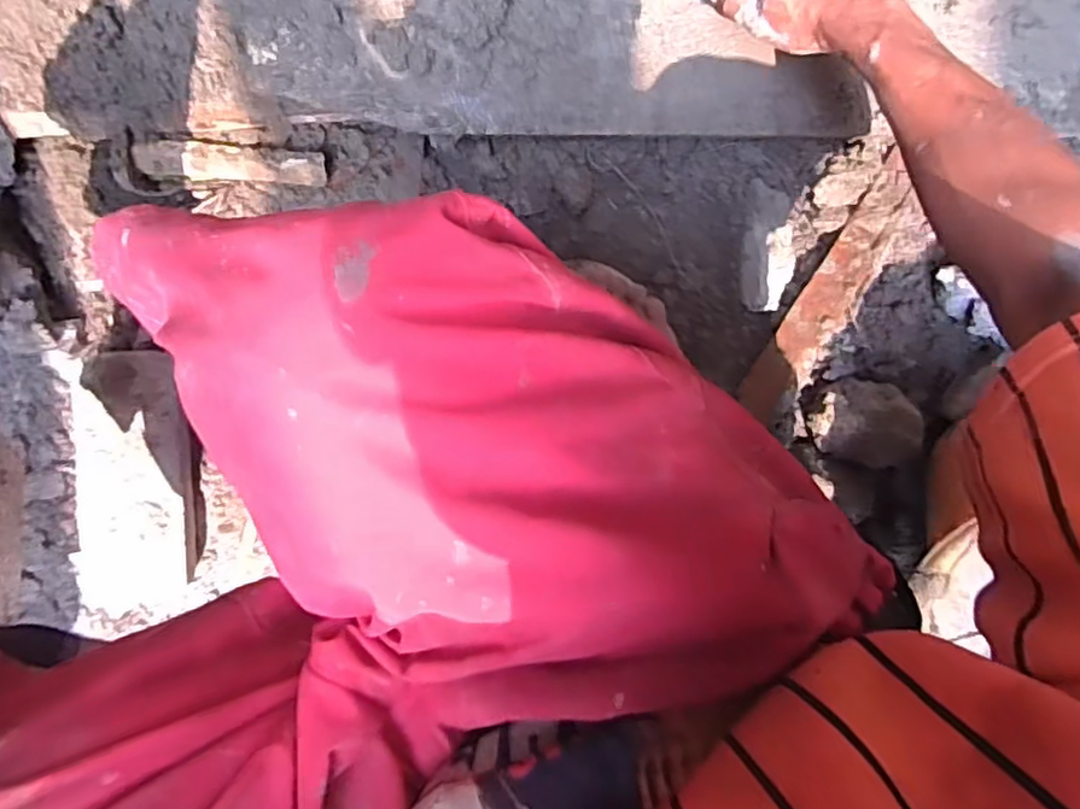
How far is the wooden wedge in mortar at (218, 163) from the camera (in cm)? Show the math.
Opposite edges: (132, 160), (326, 166)
Physical span ~ 15.8 cm
Span in the image = sqrt((326 - 132)**2 + (166 - 160)**2) = 194 px
Focal length ~ 710 px
Distance from the camera = focal length * physical span / span in the image = 710 * 15.8 / 194 = 57.8 cm
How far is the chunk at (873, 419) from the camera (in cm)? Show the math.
Opposite edges: (806, 424), (925, 424)
Physical span ~ 10.5 cm
Span in the image = 925 - 806 = 119 px
Distance from the camera = focal length * physical span / span in the image = 710 * 10.5 / 119 = 62.6 cm
